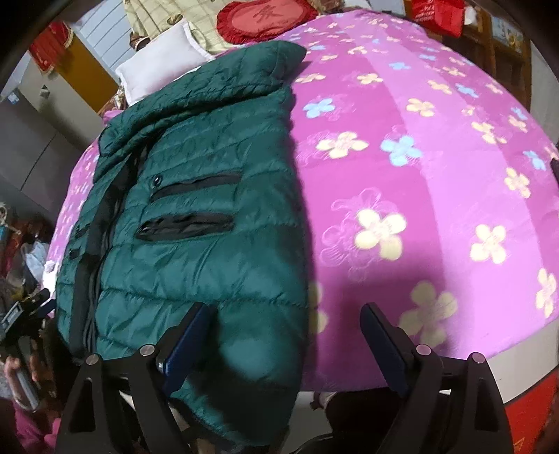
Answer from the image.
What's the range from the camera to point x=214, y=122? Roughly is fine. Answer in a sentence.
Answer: It's roughly 22 centimetres from the lens.
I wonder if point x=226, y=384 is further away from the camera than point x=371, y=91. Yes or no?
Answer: No
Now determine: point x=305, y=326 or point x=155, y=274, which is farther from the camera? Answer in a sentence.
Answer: Point x=155, y=274 is the farther one.
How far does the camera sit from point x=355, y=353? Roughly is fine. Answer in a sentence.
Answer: I'd say 11 centimetres.
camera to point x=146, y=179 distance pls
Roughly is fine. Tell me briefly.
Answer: Depth: 21 centimetres.
